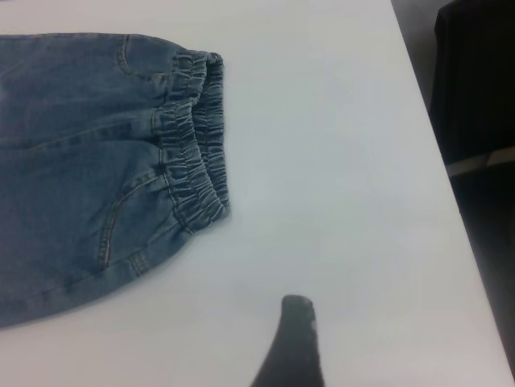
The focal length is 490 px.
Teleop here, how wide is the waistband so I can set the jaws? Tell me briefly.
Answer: Best guess: 6.6 centimetres.
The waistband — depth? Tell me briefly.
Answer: About 50.5 centimetres from the camera.
